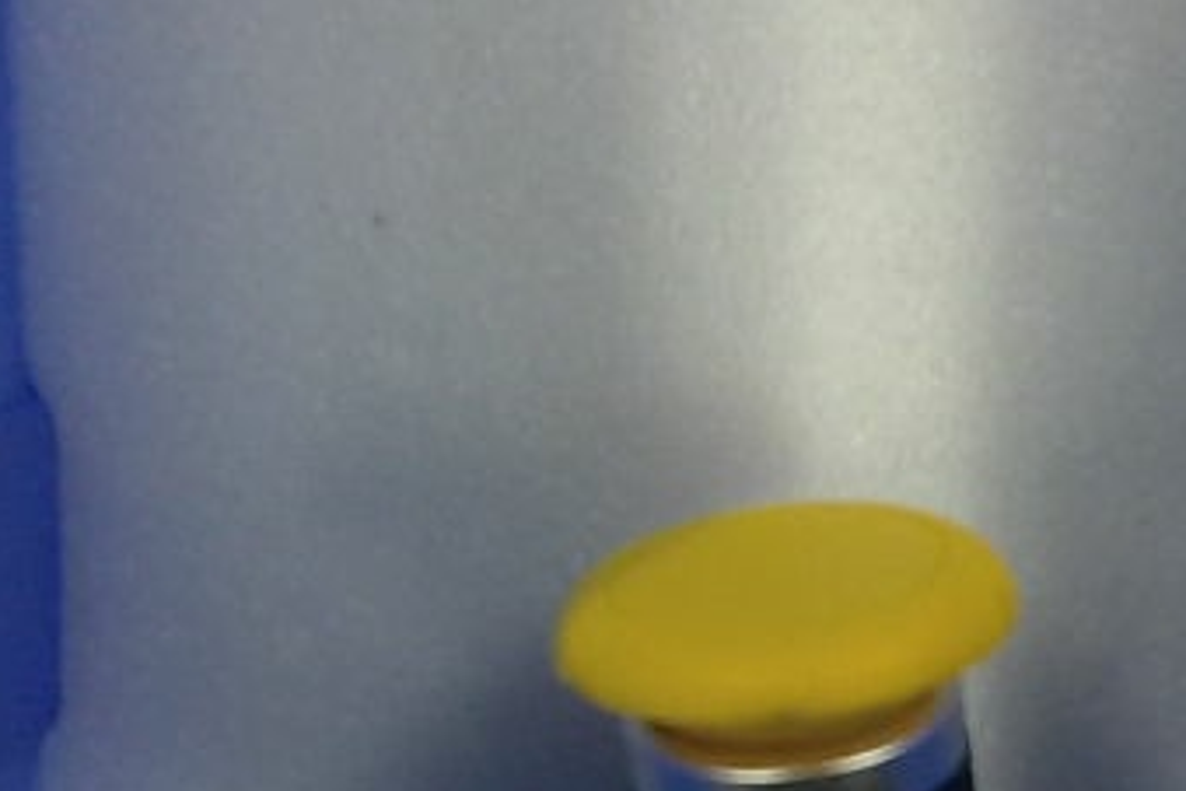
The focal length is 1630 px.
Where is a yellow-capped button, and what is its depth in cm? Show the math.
Position in the image: (767, 624)
Endpoints: (561, 628), (1009, 628)
Span in the image = 1009 - 561 = 448 px
Actual span ≈ 4.0 cm
Depth = focal length · actual span / span in the image = 1630 · 4.0 / 448 = 14.6 cm
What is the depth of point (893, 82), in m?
0.165
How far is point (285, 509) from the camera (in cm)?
16.8
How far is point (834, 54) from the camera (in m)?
0.165
